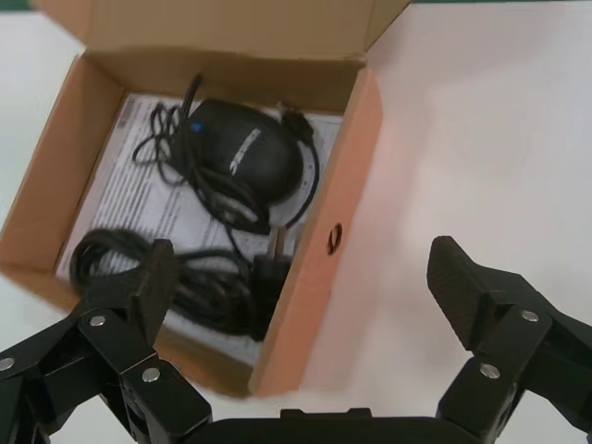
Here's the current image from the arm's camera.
How much distance separates the camera from the point at x=295, y=398? (in cm)
=> 25.1
What's the camera's distance to the point at x=304, y=215? (in cm)
=> 27.3
what depth is the point at x=178, y=153 at
(in cm)
=> 28.5
